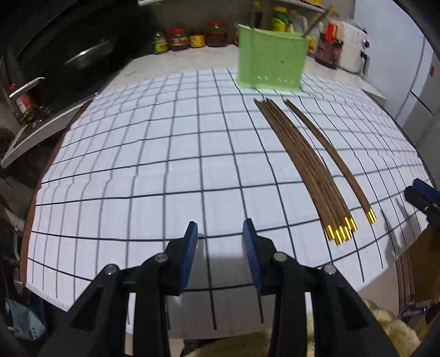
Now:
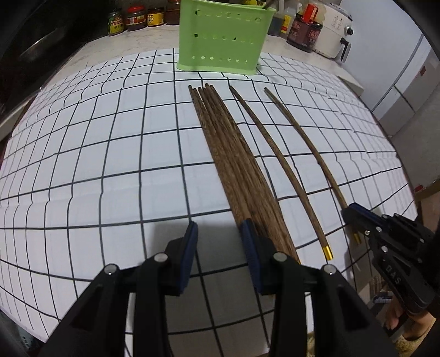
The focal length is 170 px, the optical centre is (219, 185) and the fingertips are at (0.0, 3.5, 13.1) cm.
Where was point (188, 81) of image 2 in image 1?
[252, 95]
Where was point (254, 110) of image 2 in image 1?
[307, 118]
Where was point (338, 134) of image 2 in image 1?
[367, 136]
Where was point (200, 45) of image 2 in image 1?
[257, 68]
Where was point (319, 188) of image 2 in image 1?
[357, 173]
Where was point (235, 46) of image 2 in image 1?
[283, 68]
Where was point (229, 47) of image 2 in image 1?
[278, 69]
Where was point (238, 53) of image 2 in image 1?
[286, 74]
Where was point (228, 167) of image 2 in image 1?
[297, 154]
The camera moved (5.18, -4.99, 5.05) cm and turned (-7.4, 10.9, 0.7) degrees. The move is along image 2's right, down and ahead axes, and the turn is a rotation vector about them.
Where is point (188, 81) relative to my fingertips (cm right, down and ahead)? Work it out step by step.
Match in image 1: (252, 95)
Lens distortion: too large to triangulate
Depth by eye ≈ 21.2 cm
Right of the camera ≈ -4.5 cm
Down from the camera ≈ -15.3 cm
Offset = (right, down, depth) − fingertips = (-4.5, -15.3, 21.2) − (0.0, 3.5, 13.1) = (-4.5, -18.8, 8.1) cm
Between the fingers? no
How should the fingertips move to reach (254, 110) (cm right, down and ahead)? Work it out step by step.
Match in image 1: (307, 118)
Lens distortion: too large to triangulate
Depth by eye ≈ 20.2 cm
Right of the camera ≈ 4.5 cm
Down from the camera ≈ -9.7 cm
Offset = (right, down, depth) − fingertips = (4.5, -9.7, 20.2) − (0.0, 3.5, 13.1) = (4.5, -13.2, 7.1) cm
Between the fingers? no
